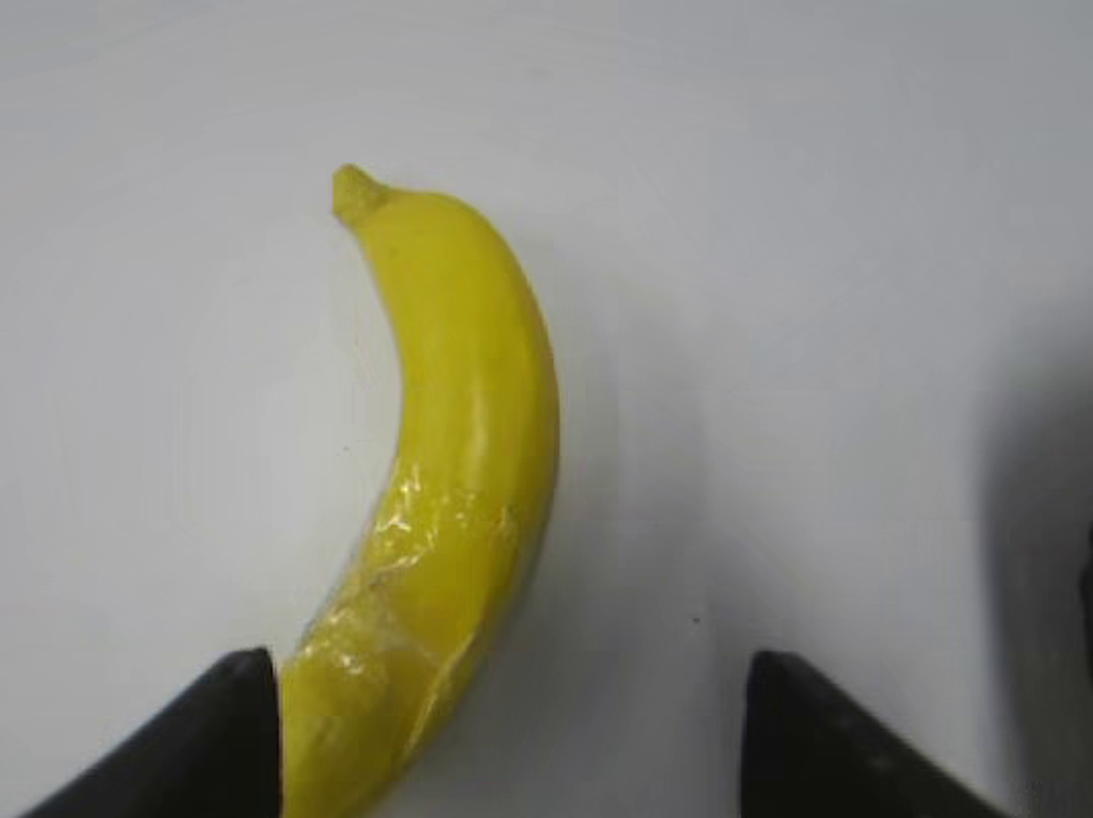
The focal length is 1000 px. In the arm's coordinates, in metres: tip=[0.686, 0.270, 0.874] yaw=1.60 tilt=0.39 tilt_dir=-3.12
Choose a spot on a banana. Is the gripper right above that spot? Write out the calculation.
Banana: at (436, 507)
Where the gripper would land: (504, 613)
Error right in the picture ≈ -0.014 m
Error up in the picture ≈ 0.025 m
Picture right, in the arm's axes = (cos(yaw), sin(yaw)) = (cos(1.60), sin(1.60)) = (-0.029, 1.000)
Picture up, in the arm's axes = (-sin(yaw), cos(yaw)) = (-1.000, -0.029)
Move = error right × picture right + error up × picture up = -0.014 × (-0.029, 1.000) + 0.025 × (-1.000, -0.029) = (-0.025, -0.015) m
New position = tip + move = (0.686, 0.270) + (-0.025, -0.015) = (0.661, 0.255) m
Length of the move = √((-0.025)² + (-0.015)²) = 0.029 m
Lined up (within 0.02 m)? 0.029 ≥ 0.02, so no
